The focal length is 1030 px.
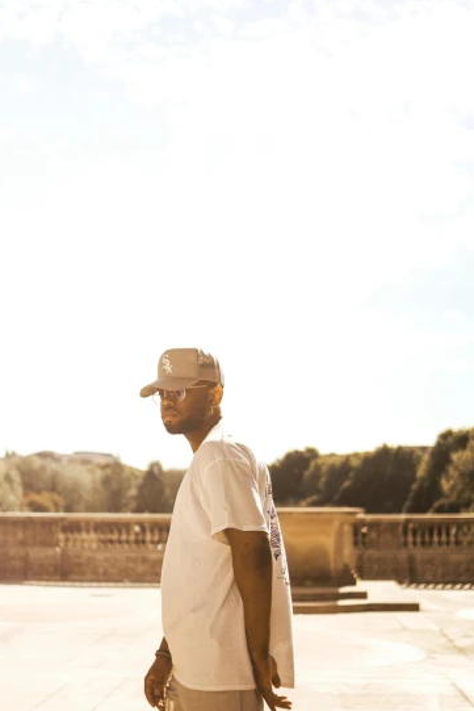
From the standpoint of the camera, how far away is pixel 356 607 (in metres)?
13.0

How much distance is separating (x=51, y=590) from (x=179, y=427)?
42.1ft

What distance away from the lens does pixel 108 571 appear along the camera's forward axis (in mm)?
17764

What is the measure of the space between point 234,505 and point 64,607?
1059cm

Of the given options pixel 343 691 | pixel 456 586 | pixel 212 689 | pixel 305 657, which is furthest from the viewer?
pixel 456 586

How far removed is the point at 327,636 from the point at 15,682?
3.82 meters

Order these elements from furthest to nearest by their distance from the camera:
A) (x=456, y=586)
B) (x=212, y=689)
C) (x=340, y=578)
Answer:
(x=456, y=586), (x=340, y=578), (x=212, y=689)

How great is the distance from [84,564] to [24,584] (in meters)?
1.43

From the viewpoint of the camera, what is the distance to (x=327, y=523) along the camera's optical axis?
1410cm

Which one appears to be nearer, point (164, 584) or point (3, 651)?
point (164, 584)

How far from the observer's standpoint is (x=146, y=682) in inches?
133

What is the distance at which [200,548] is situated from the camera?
3118 millimetres

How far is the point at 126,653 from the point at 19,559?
892 cm

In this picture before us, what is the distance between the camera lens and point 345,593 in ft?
44.3

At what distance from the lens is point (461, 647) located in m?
9.76

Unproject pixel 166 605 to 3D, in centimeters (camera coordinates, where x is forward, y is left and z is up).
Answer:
(321, 22, -79)

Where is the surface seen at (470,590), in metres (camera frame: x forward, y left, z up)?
(16.42, -3.74, -3.77)

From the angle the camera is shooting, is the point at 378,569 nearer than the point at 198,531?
No

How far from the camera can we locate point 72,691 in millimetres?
7429

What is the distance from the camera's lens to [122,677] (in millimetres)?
8017

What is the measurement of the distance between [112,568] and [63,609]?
16.2 ft

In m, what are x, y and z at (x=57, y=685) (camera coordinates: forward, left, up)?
(7.68, 1.37, -2.50)

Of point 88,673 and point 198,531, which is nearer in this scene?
point 198,531
